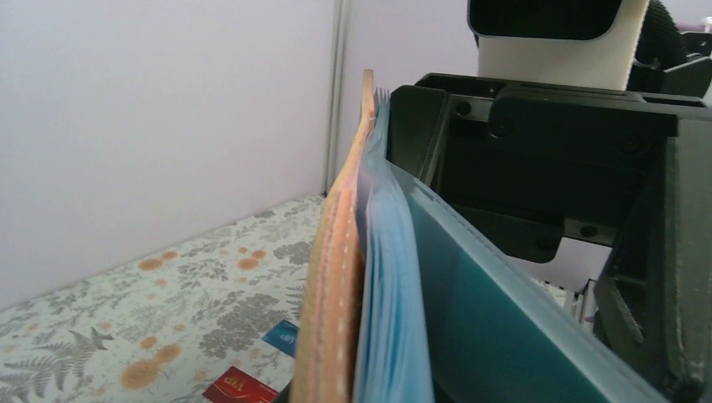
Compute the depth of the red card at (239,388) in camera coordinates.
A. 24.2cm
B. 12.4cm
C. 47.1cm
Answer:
C
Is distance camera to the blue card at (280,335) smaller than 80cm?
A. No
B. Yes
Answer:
B
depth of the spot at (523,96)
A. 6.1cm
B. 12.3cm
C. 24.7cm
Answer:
B
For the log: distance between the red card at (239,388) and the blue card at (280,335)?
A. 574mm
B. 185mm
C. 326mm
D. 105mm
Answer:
D
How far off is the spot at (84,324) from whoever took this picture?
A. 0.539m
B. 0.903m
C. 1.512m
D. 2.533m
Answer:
A
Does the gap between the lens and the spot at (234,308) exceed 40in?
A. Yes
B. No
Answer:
B
